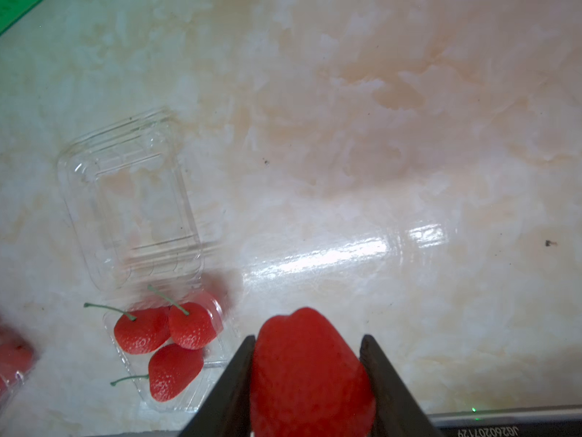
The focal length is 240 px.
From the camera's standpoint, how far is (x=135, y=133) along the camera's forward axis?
0.180 m

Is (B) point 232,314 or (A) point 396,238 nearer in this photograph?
(A) point 396,238

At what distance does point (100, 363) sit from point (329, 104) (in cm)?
32.0

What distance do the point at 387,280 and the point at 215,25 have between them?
191 mm

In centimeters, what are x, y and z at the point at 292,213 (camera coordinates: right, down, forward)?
(0.2, -0.3, 17.3)

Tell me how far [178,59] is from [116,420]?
35.2 cm

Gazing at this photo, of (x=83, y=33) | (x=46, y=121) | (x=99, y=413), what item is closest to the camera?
(x=83, y=33)

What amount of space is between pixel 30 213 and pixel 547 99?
0.381 meters

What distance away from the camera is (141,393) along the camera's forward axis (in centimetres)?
26.4

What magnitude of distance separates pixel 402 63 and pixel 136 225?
0.716 feet

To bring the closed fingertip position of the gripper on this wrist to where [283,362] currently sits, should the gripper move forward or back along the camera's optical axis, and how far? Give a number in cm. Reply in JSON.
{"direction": "back", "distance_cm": 2.0}

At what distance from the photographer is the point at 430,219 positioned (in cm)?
15.5

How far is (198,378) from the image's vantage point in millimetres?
241

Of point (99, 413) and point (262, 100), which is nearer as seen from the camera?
point (262, 100)

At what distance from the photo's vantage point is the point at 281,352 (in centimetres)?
7.9

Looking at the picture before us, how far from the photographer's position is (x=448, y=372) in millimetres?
184

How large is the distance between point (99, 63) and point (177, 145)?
0.071 metres

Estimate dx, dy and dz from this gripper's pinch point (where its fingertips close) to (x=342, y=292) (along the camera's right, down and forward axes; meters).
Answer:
(0.033, 0.002, 0.087)

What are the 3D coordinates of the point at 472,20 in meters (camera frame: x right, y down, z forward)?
(0.095, -0.097, 0.121)

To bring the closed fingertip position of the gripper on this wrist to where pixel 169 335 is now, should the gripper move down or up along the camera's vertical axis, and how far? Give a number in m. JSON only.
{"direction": "down", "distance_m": 0.042}

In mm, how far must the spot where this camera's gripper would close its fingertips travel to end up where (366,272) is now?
94

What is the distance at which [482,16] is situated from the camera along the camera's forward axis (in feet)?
0.393

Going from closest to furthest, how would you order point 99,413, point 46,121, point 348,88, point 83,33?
point 348,88
point 83,33
point 46,121
point 99,413

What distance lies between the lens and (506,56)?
12.2cm

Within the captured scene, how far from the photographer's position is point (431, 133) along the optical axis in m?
0.140

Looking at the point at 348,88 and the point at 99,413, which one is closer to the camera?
the point at 348,88

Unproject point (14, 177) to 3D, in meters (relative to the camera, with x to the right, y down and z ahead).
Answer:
(-0.228, -0.031, 0.215)
